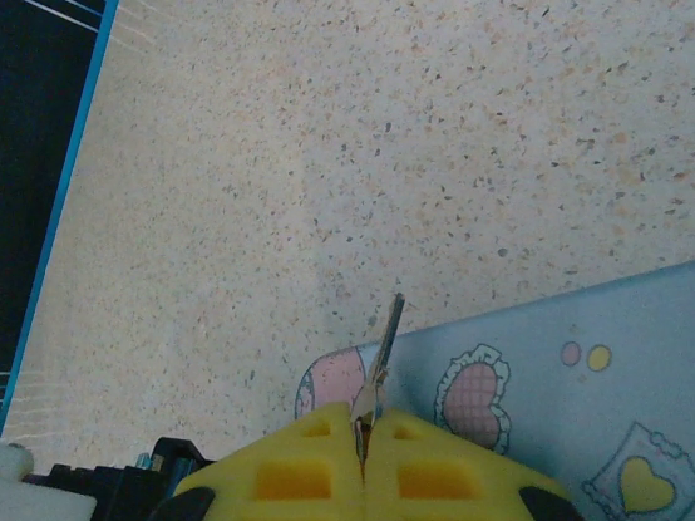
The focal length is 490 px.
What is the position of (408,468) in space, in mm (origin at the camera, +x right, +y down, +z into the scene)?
(9, 30, 72)

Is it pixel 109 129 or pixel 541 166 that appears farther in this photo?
pixel 109 129

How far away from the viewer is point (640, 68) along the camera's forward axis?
0.14m

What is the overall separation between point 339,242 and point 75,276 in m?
0.35

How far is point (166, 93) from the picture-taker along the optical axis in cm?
38.5

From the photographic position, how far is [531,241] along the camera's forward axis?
6.35 inches

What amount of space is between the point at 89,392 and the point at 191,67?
27.2 cm

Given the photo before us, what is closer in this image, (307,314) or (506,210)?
(506,210)

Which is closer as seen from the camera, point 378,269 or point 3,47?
point 378,269

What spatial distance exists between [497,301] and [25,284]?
62.2 cm

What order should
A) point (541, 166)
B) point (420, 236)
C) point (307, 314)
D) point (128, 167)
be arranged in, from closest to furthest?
1. point (541, 166)
2. point (420, 236)
3. point (307, 314)
4. point (128, 167)

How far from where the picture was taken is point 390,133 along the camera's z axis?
212 mm

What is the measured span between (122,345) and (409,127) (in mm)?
285

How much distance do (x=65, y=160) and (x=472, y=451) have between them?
624mm

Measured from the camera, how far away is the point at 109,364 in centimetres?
38.4

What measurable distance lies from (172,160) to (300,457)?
0.33 metres

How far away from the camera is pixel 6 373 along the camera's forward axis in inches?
24.33

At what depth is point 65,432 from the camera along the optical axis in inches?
16.93

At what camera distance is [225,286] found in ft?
0.94

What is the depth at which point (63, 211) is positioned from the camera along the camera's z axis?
0.53 meters

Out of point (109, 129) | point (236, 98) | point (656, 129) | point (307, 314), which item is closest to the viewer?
point (656, 129)

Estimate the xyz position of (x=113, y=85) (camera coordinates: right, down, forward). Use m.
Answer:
(-0.228, -0.170, 0.477)

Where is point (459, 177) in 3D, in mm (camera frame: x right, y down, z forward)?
(43, -31, 185)
